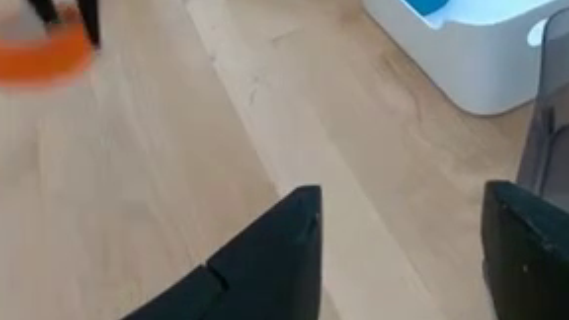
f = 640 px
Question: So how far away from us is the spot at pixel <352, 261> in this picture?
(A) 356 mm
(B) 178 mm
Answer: (A) 356 mm

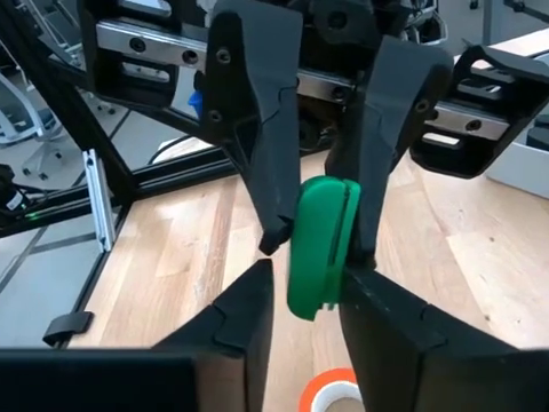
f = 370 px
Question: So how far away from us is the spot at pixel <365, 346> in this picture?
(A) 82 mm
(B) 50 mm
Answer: (A) 82 mm

